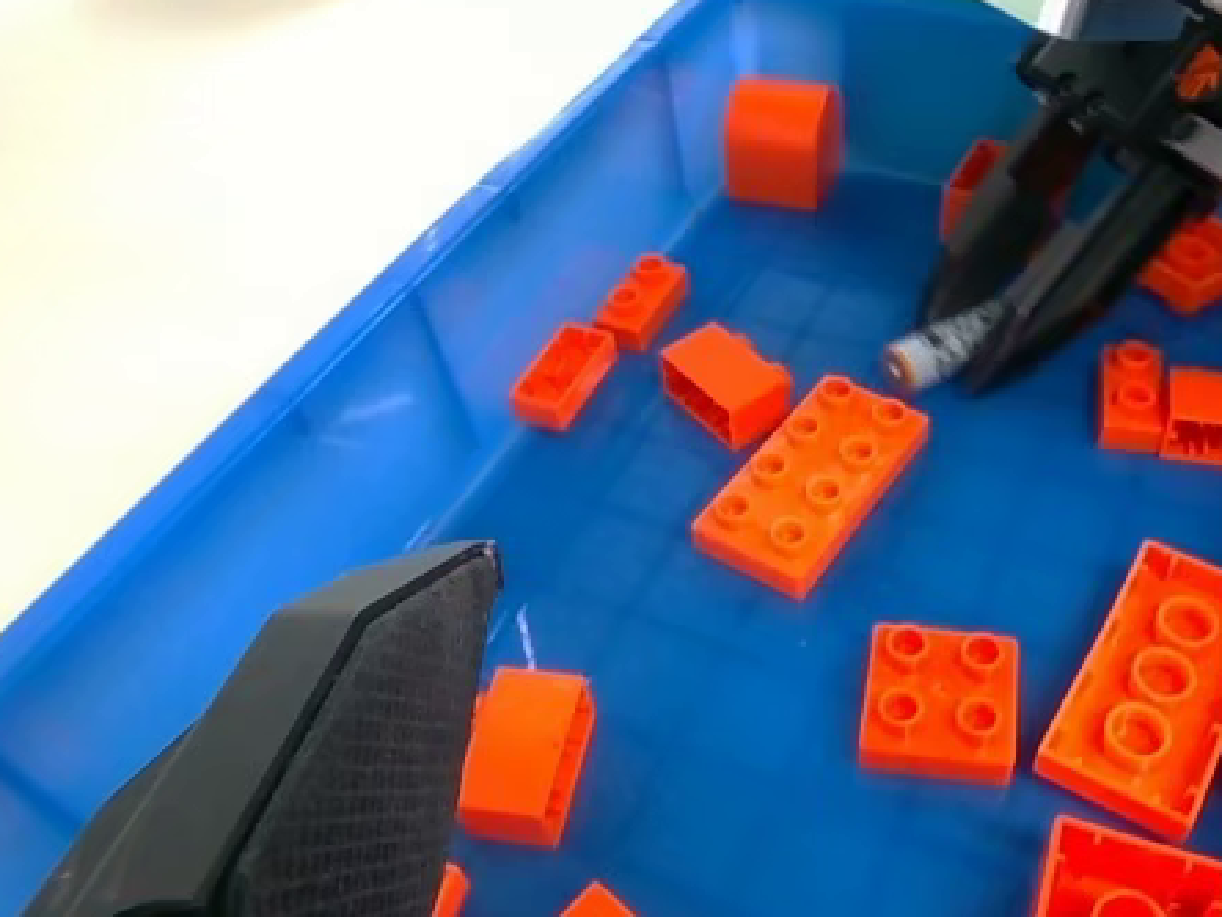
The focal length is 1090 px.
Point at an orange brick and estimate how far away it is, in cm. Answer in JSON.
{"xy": [807, 491], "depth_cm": 24.3}
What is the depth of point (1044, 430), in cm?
26.6
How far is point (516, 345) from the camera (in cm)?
26.7
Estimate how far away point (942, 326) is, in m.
0.276
